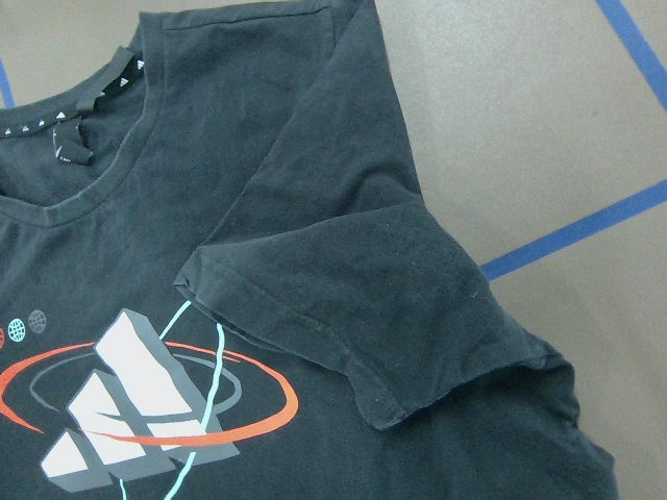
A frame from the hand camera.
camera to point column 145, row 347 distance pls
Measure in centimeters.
Point column 145, row 347 sits about 33.1 cm away.
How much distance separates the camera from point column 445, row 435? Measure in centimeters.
About 25.8 cm.
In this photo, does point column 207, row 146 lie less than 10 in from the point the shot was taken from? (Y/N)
N
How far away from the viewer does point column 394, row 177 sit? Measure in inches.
Roughly 10.9 in from the viewpoint.
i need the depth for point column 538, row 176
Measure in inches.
Maybe 10.4 in.
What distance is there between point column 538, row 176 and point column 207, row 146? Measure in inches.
roughly 8.2 in
